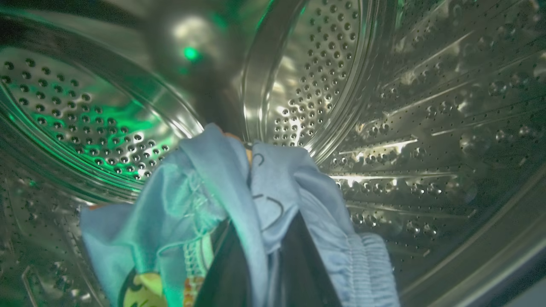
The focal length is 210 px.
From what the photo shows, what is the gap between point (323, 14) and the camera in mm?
240
